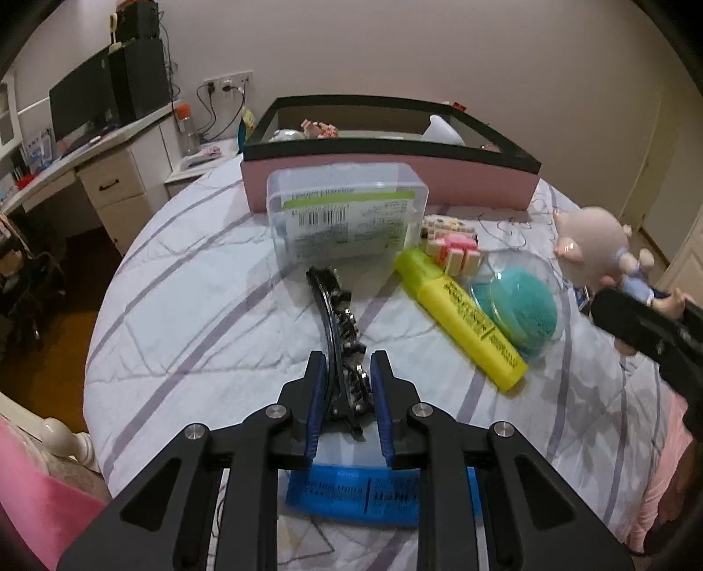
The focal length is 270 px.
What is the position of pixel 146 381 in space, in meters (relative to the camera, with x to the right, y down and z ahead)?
(-0.104, 0.048, 0.108)

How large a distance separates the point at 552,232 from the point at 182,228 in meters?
0.344

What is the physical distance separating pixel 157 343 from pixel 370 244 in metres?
0.137

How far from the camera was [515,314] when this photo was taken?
12.3 cm

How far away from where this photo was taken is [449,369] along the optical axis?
0.122 metres

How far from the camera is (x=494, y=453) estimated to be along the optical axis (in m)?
0.055

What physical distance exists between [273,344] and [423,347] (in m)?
0.075

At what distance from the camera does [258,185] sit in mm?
192

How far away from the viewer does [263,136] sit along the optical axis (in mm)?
222

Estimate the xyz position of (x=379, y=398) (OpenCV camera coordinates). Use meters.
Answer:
(0.012, 0.037, 0.087)

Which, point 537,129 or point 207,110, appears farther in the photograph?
point 537,129

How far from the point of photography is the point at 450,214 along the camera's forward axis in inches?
8.32

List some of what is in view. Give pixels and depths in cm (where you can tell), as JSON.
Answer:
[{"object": "yellow highlighter", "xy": [462, 321], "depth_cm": 13.0}, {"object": "black hair clip", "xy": [338, 334], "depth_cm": 12.5}, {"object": "clear plastic case", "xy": [347, 211]}, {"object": "clear shell", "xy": [519, 308]}, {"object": "blue packet", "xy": [352, 496], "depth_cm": 7.5}, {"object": "bed", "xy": [198, 308], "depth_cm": 14.1}]

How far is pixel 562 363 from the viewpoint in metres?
0.121

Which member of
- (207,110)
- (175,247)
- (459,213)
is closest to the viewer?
(175,247)

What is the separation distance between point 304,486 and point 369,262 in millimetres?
129

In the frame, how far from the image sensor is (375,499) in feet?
0.244

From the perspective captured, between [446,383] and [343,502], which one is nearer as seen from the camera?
[343,502]
